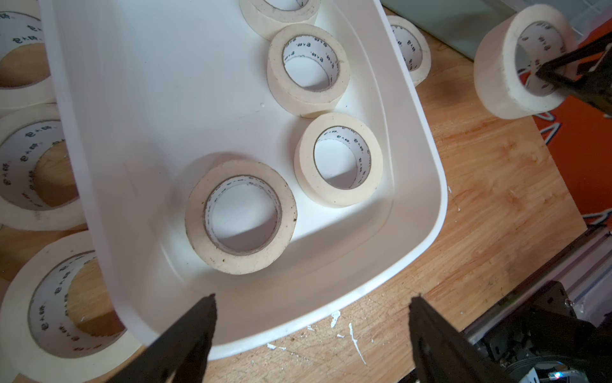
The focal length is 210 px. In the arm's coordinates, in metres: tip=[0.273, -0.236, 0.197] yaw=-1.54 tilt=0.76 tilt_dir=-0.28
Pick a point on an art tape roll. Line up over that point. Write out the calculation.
Art tape roll: at (302, 40)
Spot straight below the gripper: (270, 266)
Gap right in the image ≈ 0.032 m
Gap up in the image ≈ 0.281 m
Image right, in the arm's axes = (cos(yaw), sin(yaw)) = (cos(-1.54), sin(-1.54)) = (0.031, -1.000)
Image up, in the arm's axes = (-sin(yaw), cos(yaw)) = (1.000, 0.031)
Move = gap right * image right + gap up * image up = 0.032 * (0.031, -1.000) + 0.281 * (1.000, 0.031) = (0.282, -0.023) m
Goal = tip + move = (0.273, -0.236) + (0.282, -0.023) = (0.555, -0.259) m
Distance to move = sqrt(0.282^2 + (-0.023)^2) = 0.283 m
Already lined up (within 0.02 m)? 0.283 >= 0.02, so no
